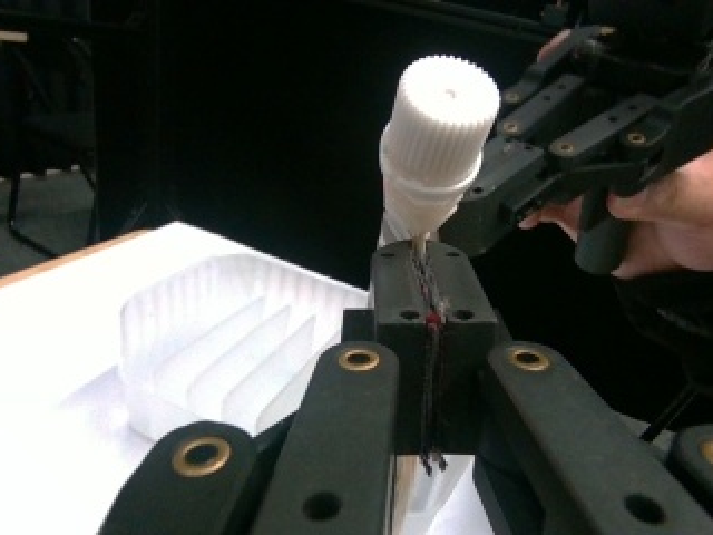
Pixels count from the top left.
Of the two, the point at 228,246 and the white ribbed cap at 444,114, the one nearest the camera is the white ribbed cap at 444,114.
The depth of the point at 391,400 is 0.062 m.
From the viewpoint of this photo, the point at 159,337 is 0.346 m away.
In this image, the depth of the point at 36,130 is roughly 1.543 m.
In the real scene, the point at 228,246 and the point at 159,337 are separated by 0.267 m, point to point.
The point at 16,426 and the white ribbed cap at 444,114 are 0.363 m apart.
